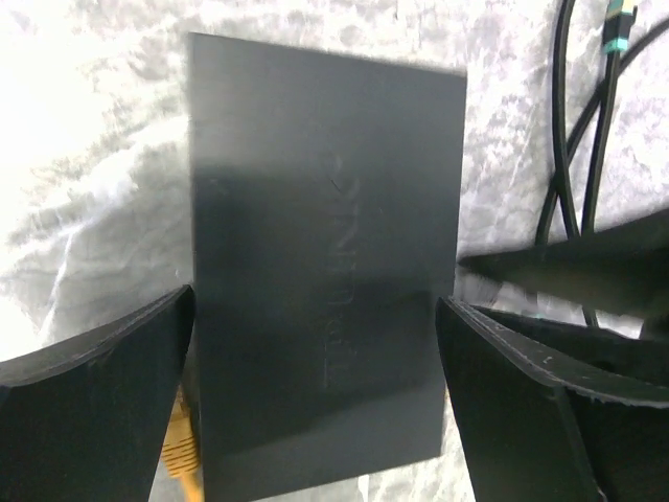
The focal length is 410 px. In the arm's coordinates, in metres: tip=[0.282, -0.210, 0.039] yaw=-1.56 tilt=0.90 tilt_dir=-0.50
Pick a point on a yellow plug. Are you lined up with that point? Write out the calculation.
Yellow plug: at (180, 457)
Where the gripper would land if it went straight down: (316, 302)
Gap right in the picture ~ -0.048 m
Gap up in the picture ~ -0.053 m
Picture right, in the arm's axes = (cos(yaw), sin(yaw)) = (cos(-1.56), sin(-1.56)) = (0.011, -1.000)
Picture up, in the arm's axes = (-sin(yaw), cos(yaw)) = (1.000, 0.011)
Move = gap right * picture right + gap up * picture up = -0.048 * (0.011, -1.000) + (-0.053) * (1.000, 0.011) = (-0.054, 0.047) m
Target = tip + move = (0.282, -0.210) + (-0.054, 0.047) = (0.228, -0.163) m
Distance to move = sqrt((-0.054)**2 + 0.047**2) = 0.072 m
Lined up (within 0.02 m)? 0.072 >= 0.02, so no
